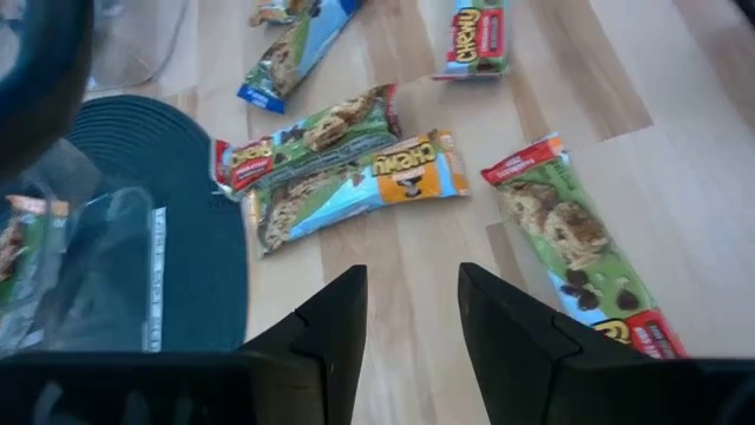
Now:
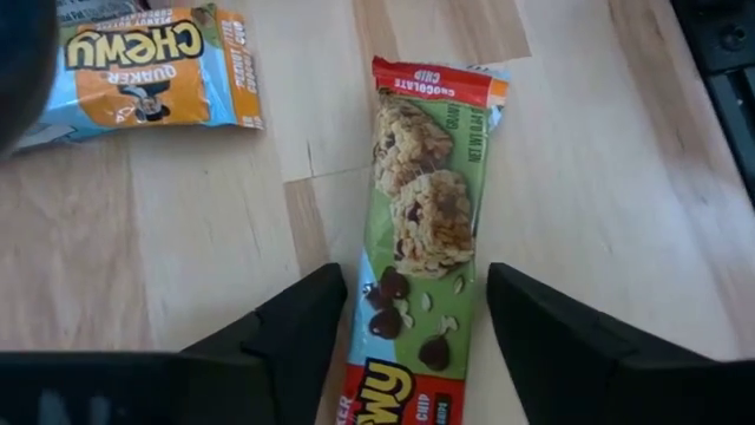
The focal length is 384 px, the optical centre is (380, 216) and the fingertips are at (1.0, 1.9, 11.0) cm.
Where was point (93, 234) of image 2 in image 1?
[380, 263]
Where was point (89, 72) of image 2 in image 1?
[383, 176]
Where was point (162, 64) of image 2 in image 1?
[417, 167]
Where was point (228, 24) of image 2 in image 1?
[444, 137]
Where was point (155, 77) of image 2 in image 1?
[414, 174]
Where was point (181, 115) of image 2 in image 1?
[428, 192]
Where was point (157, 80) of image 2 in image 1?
[415, 176]
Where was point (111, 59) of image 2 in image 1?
[392, 168]
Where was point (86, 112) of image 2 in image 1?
[381, 196]
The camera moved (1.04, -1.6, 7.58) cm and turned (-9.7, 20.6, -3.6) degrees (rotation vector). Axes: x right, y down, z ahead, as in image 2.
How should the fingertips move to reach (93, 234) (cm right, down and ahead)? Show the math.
In image 1: (380, 263)
Lens distortion: small
Corrected for the turn = (380, 263) rotated by (9.7, -20.6, 3.6) degrees = (235, 193)
Shift in x = 235 − 93 = 142 px
Pixels from centre = 235 − 380 = -145 px
Depth = (focal length × move right − pixels from centre × move ahead) / shift = (384 × 1.04 − (-145) × 7.58) / 142 = (399.36 − (-1099.1)) / 142 = 1498.46 / 142 = 10.6 cm
Right of the camera = (x − centre x) × depth / focal length = (93 − 380) × 10.6 / 384 = -7.9 cm
Down from the camera = (y − centre y) × depth / focal length = (234 − 216) × 10.6 / 384 = 0.5 cm
Offset = (right, down, depth) − fingertips = (-7.9, 0.5, 10.6) − (1.0, 1.9, 11.0) = (-8.9, -1.4, -0.4) cm
Between the fingers? no
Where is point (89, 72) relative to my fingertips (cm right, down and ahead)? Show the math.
In image 1: (383, 176)
Lens distortion: small
Corrected for the turn = (383, 176) rotated by (9.7, -20.6, 3.6) degrees = (241, 98)
Shift in x = 241 − 89 = 152 px
Pixels from centre = 241 − 380 = -139 px
Depth = (focal length × move right − pixels from centre × move ahead) / shift = (384 × 1.04 − (-139) × 7.58) / 152 = (399.36 − (-1053.62)) / 152 = 1452.98 / 152 = 9.6 cm
Right of the camera ≈ -7.4 cm
Down from the camera ≈ -3.6 cm
Offset = (right, down, depth) − fingertips = (-7.4, -3.6, 9.6) − (1.0, 1.9, 11.0) = (-8.4, -5.5, -1.4) cm
Between the fingers? no
